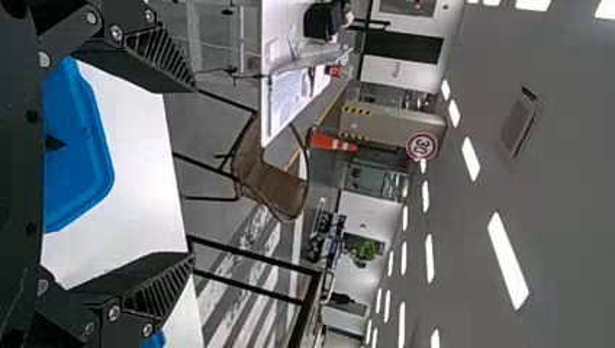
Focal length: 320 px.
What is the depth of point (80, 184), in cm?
32.4
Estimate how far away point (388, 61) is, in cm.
942.3
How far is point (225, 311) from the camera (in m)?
3.175
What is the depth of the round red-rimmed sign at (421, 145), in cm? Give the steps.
Real size ≈ 45.7 cm
Edges: (406, 145), (437, 145)
Size in the image = 437 - 406 = 31 px
Distance from the camera = focal length · real size / size in the image = 320 · 45.7 / 31 = 471.7 cm
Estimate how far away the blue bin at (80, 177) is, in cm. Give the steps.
Real size ≈ 14.0 cm
Edges: (79, 71), (79, 216)
Size in the image = 216 - 71 = 145 px
Distance from the camera = focal length · real size / size in the image = 320 · 14.0 / 145 = 30.9 cm
